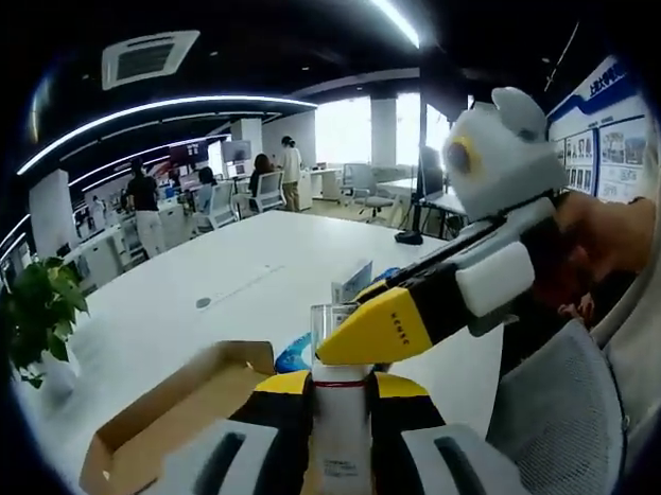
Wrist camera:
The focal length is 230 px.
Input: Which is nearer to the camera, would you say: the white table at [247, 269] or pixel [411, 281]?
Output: Comparing the white table at [247, 269] with pixel [411, 281], the nearer to the camera is pixel [411, 281].
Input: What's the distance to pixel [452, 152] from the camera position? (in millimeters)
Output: Looking through the camera, pixel [452, 152] is about 118 mm away.
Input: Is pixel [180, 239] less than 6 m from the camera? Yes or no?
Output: Yes
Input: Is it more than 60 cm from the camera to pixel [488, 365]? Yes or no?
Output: No
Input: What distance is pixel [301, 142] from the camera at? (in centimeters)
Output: From the lens, pixel [301, 142] is about 506.8 cm away.
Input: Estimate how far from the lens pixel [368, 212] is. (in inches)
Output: From the lens, pixel [368, 212] is about 143.4 in away.
